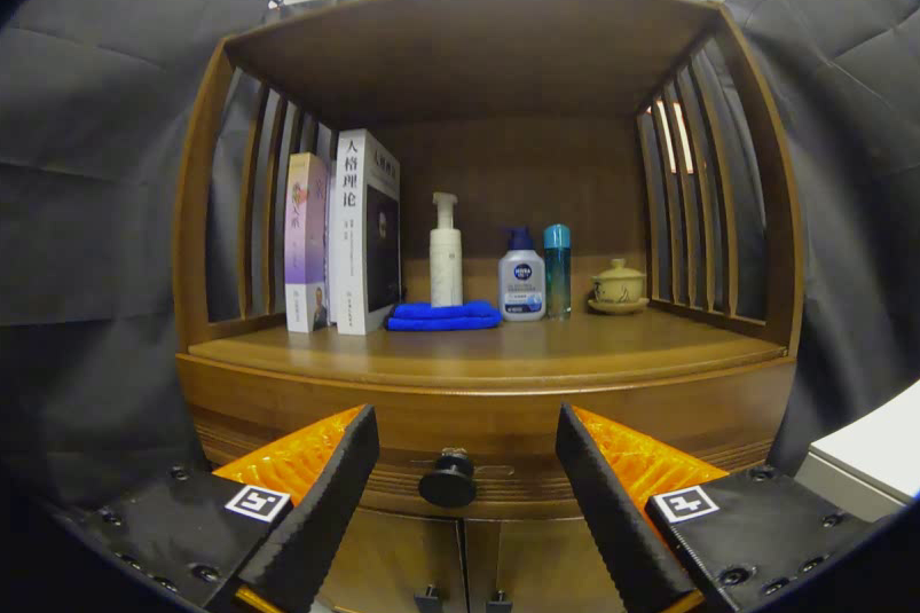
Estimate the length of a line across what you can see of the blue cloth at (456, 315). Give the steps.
Actual span ≈ 13.3 cm
Edges: (388, 318), (499, 314)
Span in the image = √((499 - 388)² + (318 - 314)²) = 111 px
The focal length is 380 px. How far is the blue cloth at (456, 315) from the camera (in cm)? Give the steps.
Depth = focal length · actual span / span in the image = 380 · 13.3 / 111 = 45.5 cm
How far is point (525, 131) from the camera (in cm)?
61.4
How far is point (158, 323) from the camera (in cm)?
60.5
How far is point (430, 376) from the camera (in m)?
0.26
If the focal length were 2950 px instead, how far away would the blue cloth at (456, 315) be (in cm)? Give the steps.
Depth = focal length · actual span / span in the image = 2950 · 13.3 / 111 = 353.5 cm
